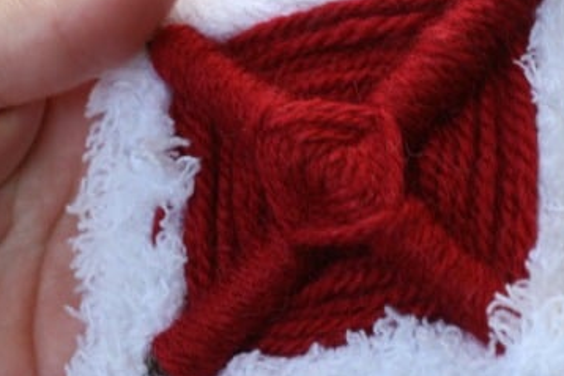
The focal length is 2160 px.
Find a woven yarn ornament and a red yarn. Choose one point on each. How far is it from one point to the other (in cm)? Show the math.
Woven yarn ornament: at (352, 213), depth ≈ 35.7 cm
Red yarn: at (353, 170), depth ≈ 35.6 cm
Gap in the image plane ≈ 0.7 cm
Depth gap = 35.7 − 35.6 = 0.1 cm
Straight-line distance = √(gap in the image plane² + depth gap²) = √(0.7² + 0.1²) = 0.7 cm
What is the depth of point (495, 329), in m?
0.351
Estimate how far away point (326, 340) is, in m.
0.366
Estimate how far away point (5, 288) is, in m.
0.434
